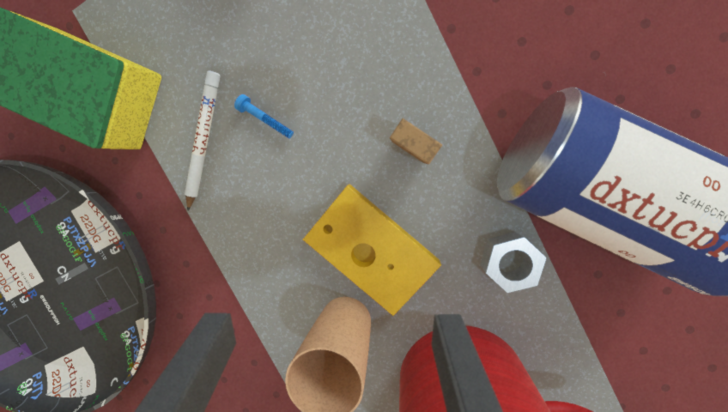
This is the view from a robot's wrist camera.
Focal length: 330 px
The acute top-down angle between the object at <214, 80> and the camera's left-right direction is 74 deg.
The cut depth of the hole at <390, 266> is 4 mm.
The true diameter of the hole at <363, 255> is 17 mm.
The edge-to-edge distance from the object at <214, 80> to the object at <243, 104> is 17 mm.
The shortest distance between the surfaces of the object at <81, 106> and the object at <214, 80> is 34 mm.
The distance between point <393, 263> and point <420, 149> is 84 mm.
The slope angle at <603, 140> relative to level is 15 deg.
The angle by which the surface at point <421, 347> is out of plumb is 0 deg.
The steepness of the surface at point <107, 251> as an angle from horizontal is 0 deg.
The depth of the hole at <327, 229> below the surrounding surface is 7 mm.
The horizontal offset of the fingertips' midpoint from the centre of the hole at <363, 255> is 15 mm.
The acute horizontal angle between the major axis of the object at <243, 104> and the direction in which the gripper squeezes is 32 deg.
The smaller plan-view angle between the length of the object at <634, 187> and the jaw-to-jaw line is 25 deg.
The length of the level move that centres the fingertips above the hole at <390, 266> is 25 mm.
